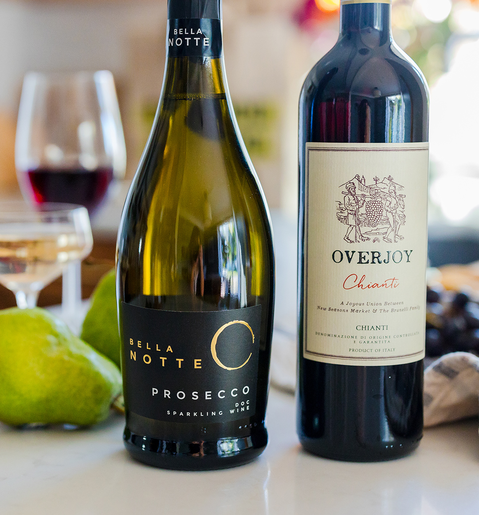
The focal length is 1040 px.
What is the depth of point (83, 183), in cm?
94.3
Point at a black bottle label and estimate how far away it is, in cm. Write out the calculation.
Location: (190, 364)
Edge pixels: (123, 359), (257, 368)
Apparent size = √((257 − 123)² + (368 − 359)²) = 134 px
Actual size ≈ 7.3 cm
Distance from the camera = focal length × actual size ÷ apparent size = 1040 × 7.3 ÷ 134 = 56.7 cm
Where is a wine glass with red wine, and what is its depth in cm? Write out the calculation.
Location: (68, 147)
Edge pixels: (68, 74), (70, 324)
Apparent size = √((70 − 68)² + (324 − 74)²) = 250 px
Actual size ≈ 22.4 cm
Distance from the camera = focal length × actual size ÷ apparent size = 1040 × 22.4 ÷ 250 = 93.2 cm
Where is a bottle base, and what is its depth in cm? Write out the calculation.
Location: (195, 452)
Edge pixels: (127, 450), (262, 451)
Apparent size = √((262 − 127)² + (451 − 450)²) = 135 px
Actual size ≈ 7.4 cm
Distance from the camera = focal length × actual size ÷ apparent size = 1040 × 7.4 ÷ 135 = 57.0 cm
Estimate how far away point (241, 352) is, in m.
0.567
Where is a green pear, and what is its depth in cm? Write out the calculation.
Location: (104, 320)
Edge pixels: (104, 276), (105, 355)
Apparent size = √((105 − 104)² + (355 − 276)²) = 79 px
Actual size ≈ 5.2 cm
Distance from the camera = focal length × actual size ÷ apparent size = 1040 × 5.2 ÷ 79 = 68.5 cm
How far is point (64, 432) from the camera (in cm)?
63.1
